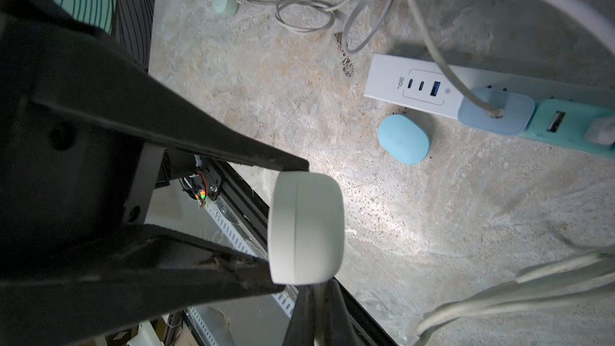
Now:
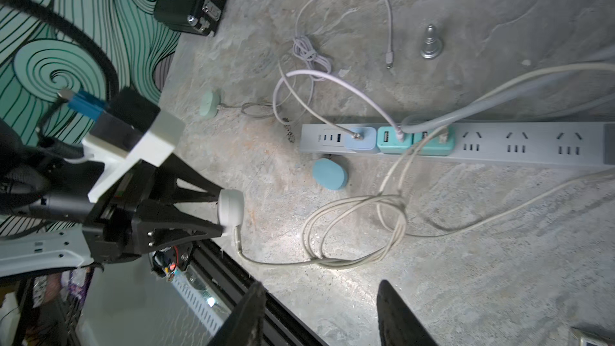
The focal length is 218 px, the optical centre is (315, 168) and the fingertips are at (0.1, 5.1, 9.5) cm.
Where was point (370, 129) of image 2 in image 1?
[518, 98]
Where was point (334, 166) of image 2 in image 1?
[415, 131]
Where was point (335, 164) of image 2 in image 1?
[417, 126]
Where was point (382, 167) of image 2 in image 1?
[491, 143]
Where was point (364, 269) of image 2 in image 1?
[424, 260]
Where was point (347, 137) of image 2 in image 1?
[469, 105]
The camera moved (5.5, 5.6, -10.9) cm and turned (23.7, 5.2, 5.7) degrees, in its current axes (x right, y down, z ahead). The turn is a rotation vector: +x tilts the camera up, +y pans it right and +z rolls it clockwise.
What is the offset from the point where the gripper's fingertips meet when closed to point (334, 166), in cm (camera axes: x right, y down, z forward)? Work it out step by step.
Match in image 1: (415, 131)
Lens distortion: small
Corrected for the turn = (415, 131) rotated by (-23.7, -5.2, -5.7) degrees = (393, 214)
Parallax in x = 393 − 334 = 59 px
Pixels from centre = 393 − 315 = 78 px
Depth = (focal length × move right − pixels from centre × move ahead) / parallax = (218 × 5.5 − 78 × (-10.9)) / 59 = (1199 − (-850.2)) / 59 = 2049.2 / 59 = 34.7 cm
Right of the camera = (x − centre x) × depth / focal length = (334 − 315) × 34.7 / 218 = 3.0 cm
Down from the camera = (y − centre y) × depth / focal length = (166 − 168) × 34.7 / 218 = -0.3 cm
Offset = (right, down, depth) − fingertips = (3.0, -0.3, 34.7) − (0.1, 5.1, 9.5) = (2.9, -5.4, 25.2) cm
If I closed now, would that point be between the fingertips? no
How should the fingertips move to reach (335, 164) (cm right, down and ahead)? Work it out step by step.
Match in image 1: (417, 126)
Lens distortion: small
Corrected for the turn = (417, 126) rotated by (-23.7, -5.2, -5.7) degrees = (393, 209)
Parallax in x = 393 − 335 = 58 px
Pixels from centre = 393 − 315 = 78 px
Depth = (focal length × move right − pixels from centre × move ahead) / parallax = (218 × 5.5 − 78 × (-10.9)) / 58 = (1199 − (-850.2)) / 58 = 2049.2 / 58 = 35.3 cm
Right of the camera ≈ 3.4 cm
Down from the camera ≈ -0.7 cm
Offset = (right, down, depth) − fingertips = (3.4, -0.7, 35.3) − (0.1, 5.1, 9.5) = (3.3, -5.8, 25.8) cm
If I closed now, would that point be between the fingertips? no
